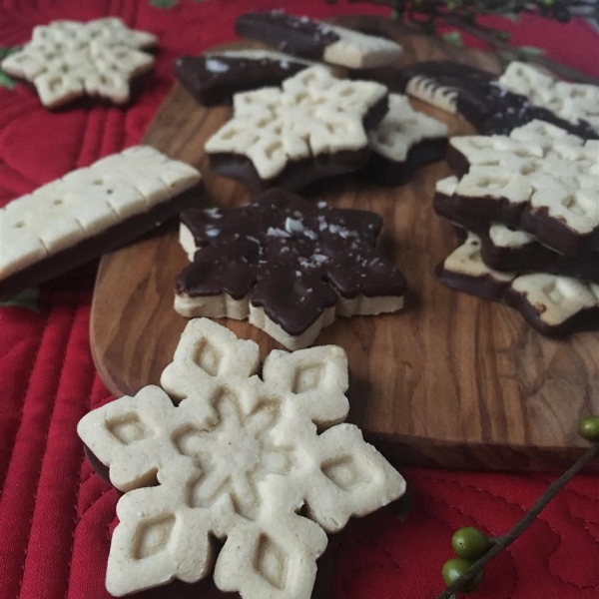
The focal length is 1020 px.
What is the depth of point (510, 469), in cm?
24.0
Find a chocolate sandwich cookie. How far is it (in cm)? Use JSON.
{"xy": [285, 266], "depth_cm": 26.4}
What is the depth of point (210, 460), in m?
0.216
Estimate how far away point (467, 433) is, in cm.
23.7
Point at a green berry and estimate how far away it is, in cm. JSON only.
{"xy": [457, 571], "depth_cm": 20.8}
